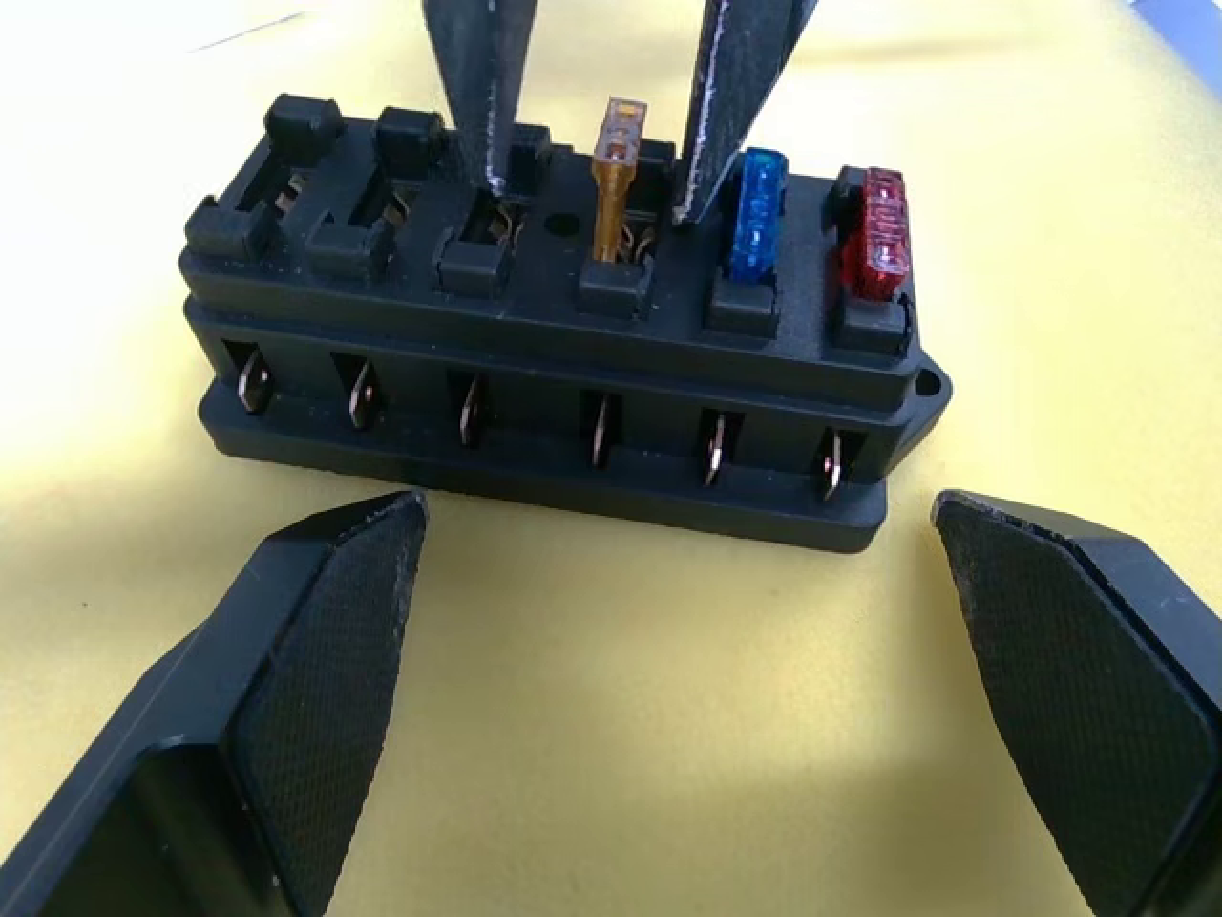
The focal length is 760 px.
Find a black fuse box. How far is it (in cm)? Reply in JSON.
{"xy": [401, 325], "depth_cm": 9.3}
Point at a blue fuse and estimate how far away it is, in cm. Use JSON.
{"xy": [757, 224], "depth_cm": 9.0}
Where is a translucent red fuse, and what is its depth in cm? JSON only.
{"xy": [875, 253], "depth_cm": 8.8}
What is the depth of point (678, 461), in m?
0.10
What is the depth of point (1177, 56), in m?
0.18
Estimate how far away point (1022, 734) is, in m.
0.08
